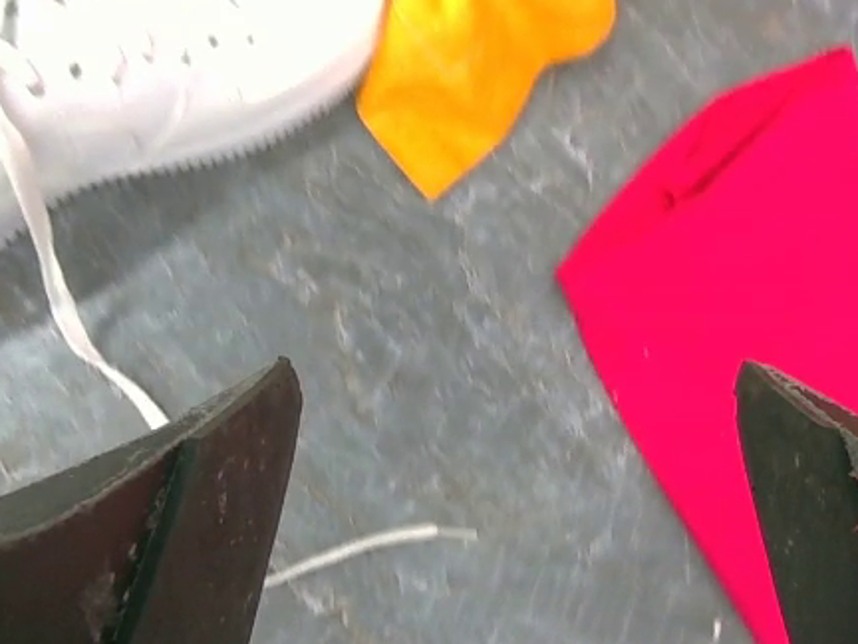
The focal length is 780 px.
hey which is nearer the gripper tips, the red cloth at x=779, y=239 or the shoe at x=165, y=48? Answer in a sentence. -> Among the red cloth and the shoe at x=165, y=48, the end effector's fingertips are closer to the shoe.
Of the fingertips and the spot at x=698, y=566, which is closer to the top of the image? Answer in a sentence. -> The fingertips are closer to the top edge than the spot at x=698, y=566.
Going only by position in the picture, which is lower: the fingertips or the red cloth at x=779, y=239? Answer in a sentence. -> The fingertips are lower in the picture.
